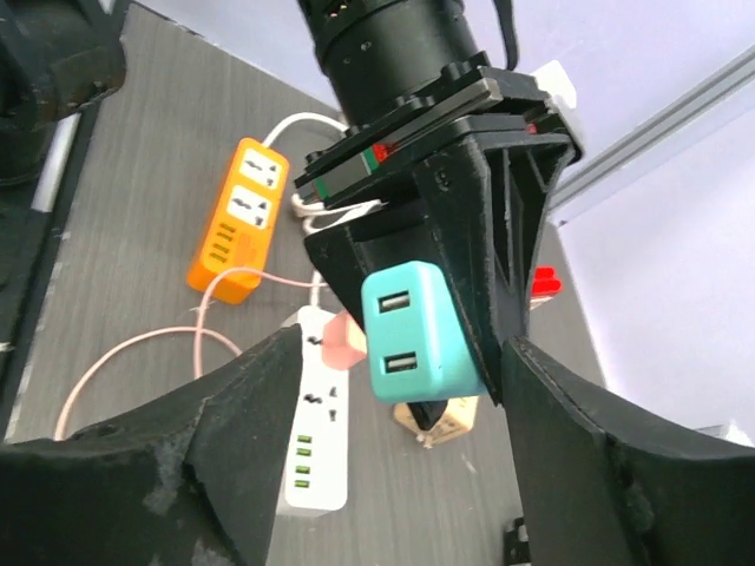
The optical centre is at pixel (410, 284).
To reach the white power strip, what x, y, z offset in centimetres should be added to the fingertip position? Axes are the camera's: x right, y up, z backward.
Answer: (-6.5, -12.0, -21.1)
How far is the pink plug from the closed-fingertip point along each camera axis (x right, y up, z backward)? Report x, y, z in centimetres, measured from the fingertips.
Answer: (-4.9, -3.0, -24.4)
